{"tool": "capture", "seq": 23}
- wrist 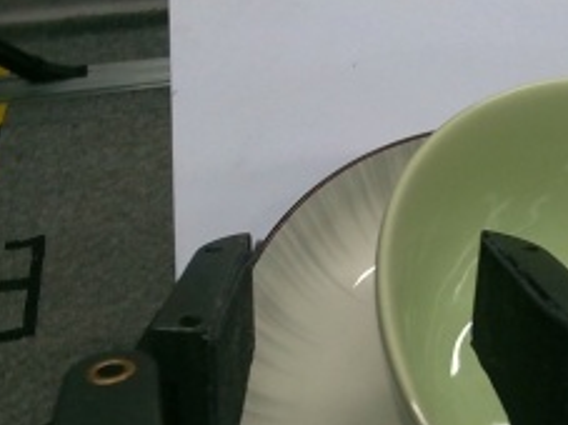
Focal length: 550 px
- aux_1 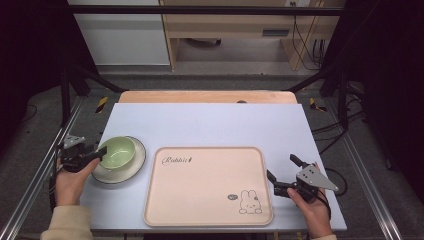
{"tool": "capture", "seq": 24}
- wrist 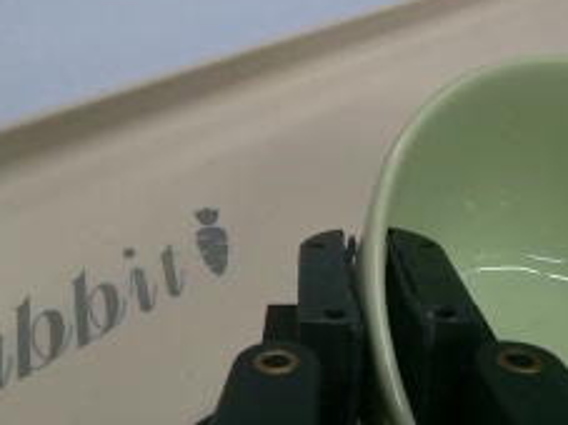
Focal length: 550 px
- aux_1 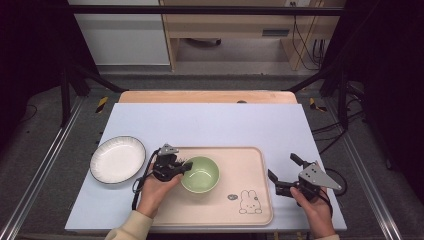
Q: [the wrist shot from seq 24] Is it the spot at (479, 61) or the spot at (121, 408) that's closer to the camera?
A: spot at (121, 408)
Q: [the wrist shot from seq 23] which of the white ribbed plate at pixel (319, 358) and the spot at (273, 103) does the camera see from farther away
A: spot at (273, 103)
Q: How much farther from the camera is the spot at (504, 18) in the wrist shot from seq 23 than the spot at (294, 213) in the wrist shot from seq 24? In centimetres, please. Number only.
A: 11.4
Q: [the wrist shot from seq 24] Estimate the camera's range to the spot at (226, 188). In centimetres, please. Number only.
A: 15.6
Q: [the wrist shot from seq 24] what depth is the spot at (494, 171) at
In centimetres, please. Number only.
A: 11.9
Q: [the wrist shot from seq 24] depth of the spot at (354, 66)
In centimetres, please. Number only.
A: 19.7
